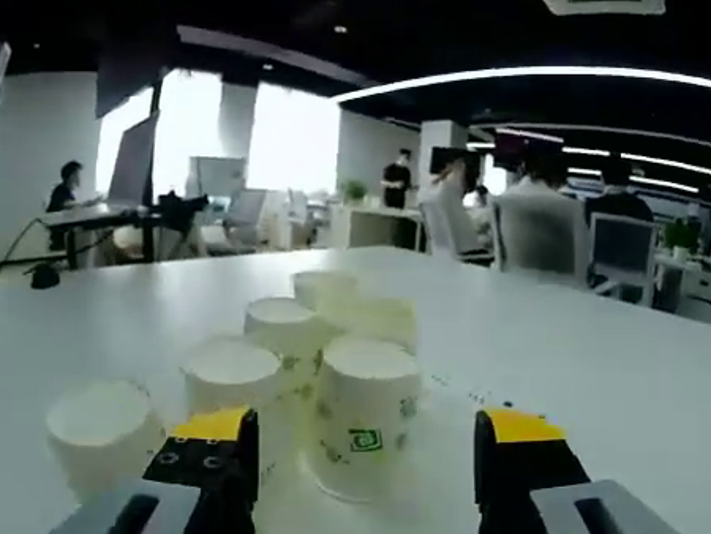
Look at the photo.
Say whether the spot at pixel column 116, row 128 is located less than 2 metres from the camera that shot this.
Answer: no
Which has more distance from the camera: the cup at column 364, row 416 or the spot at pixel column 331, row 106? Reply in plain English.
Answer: Between the cup at column 364, row 416 and the spot at pixel column 331, row 106, the one that lies farther from the camera is the spot at pixel column 331, row 106.
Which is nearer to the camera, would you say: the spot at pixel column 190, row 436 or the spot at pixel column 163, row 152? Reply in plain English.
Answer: Checking the spot at pixel column 190, row 436 against the spot at pixel column 163, row 152, the one with less depth is the spot at pixel column 190, row 436.
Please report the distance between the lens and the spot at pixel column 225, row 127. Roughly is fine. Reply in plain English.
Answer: The distance from the camera to the spot at pixel column 225, row 127 is 4.6 metres.
